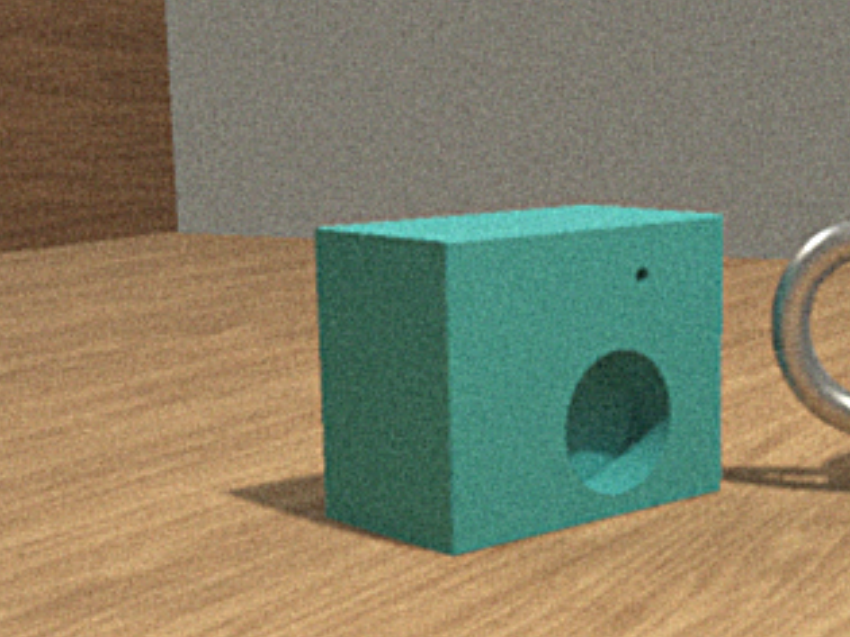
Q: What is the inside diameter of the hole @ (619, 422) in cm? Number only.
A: 3.5
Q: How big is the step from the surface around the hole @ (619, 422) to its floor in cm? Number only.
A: 1.3
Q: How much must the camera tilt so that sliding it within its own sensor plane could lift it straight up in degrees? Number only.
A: 8
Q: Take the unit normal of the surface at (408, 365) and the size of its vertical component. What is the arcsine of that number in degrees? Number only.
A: 0
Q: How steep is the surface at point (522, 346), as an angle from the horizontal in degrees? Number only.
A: 90
